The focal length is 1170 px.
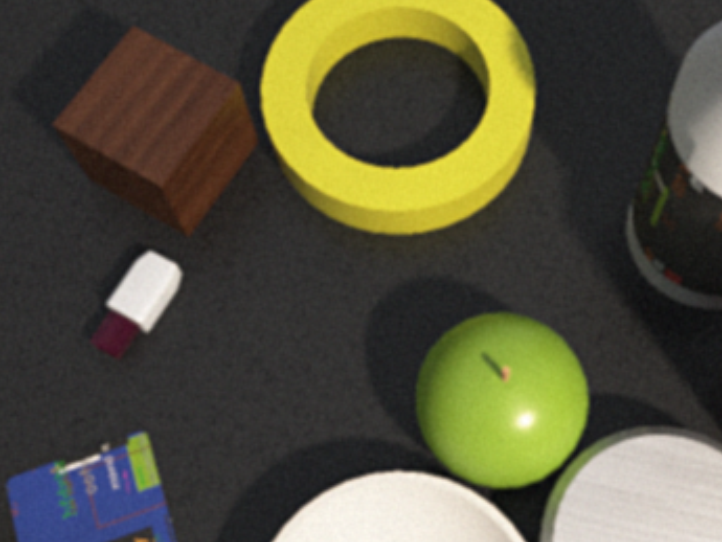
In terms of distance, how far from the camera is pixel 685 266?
0.43 m

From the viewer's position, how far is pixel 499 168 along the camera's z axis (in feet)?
1.50

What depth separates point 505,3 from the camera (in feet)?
1.68

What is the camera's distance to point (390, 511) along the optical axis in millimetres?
424
